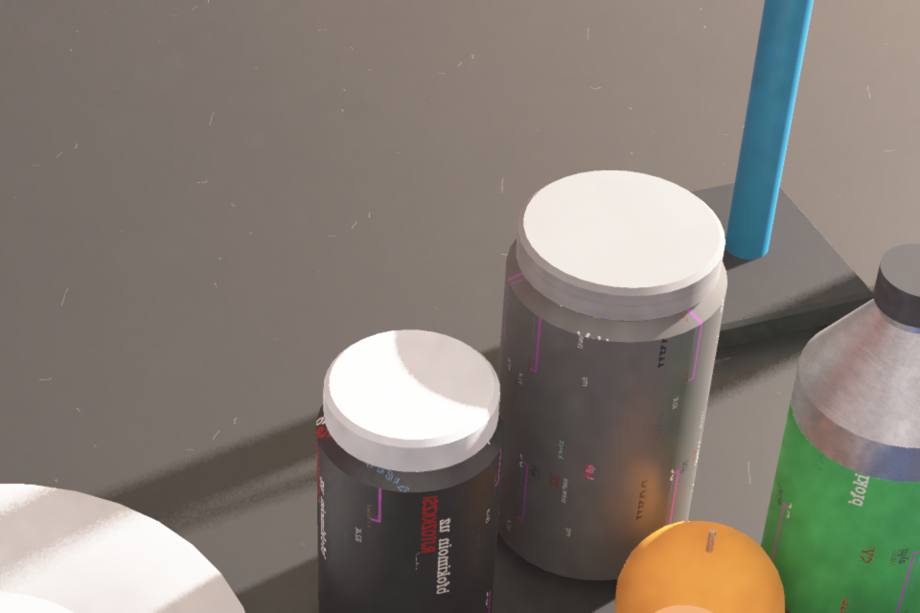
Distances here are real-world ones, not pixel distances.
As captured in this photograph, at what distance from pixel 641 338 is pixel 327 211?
0.988ft

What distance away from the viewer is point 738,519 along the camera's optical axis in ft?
2.47

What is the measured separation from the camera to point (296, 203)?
0.91 meters

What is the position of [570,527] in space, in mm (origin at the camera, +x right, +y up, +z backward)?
(42, -84, -698)

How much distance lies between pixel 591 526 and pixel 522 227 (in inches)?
4.79

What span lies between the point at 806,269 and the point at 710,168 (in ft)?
0.36

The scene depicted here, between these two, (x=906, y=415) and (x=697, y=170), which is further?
(x=697, y=170)

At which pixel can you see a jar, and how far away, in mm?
(408, 477), 618 mm

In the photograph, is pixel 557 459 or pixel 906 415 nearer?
pixel 906 415

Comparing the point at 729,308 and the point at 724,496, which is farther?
the point at 729,308

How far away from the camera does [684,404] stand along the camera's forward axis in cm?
67.0

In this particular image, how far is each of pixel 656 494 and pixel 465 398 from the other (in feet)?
0.35

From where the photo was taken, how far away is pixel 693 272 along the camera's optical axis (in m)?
0.64

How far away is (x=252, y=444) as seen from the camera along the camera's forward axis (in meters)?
0.77

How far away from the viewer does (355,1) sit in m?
1.06

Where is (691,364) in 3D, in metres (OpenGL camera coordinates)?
(0.083, -0.021, -0.658)

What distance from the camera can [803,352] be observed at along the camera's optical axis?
0.66 metres

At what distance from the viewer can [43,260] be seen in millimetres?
866
